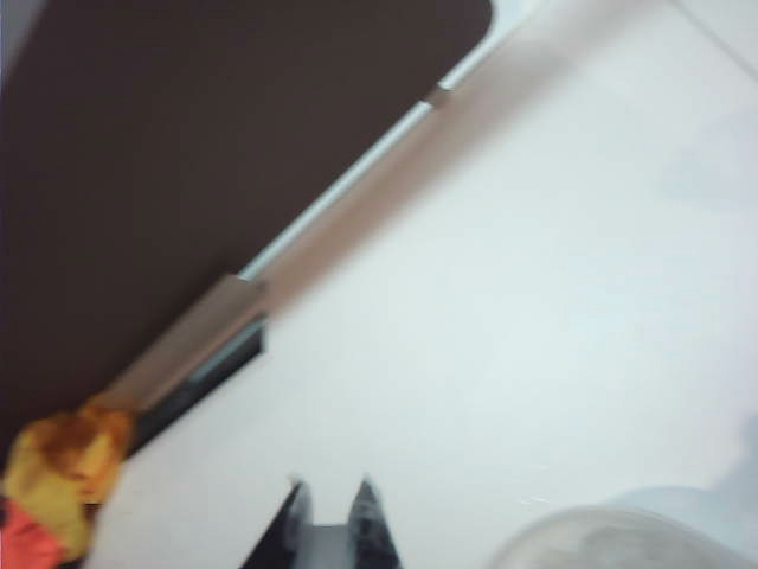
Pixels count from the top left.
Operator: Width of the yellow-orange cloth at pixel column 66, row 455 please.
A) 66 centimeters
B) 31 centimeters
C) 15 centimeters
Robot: C
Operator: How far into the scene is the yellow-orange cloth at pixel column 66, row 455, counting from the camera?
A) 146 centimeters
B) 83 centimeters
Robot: B
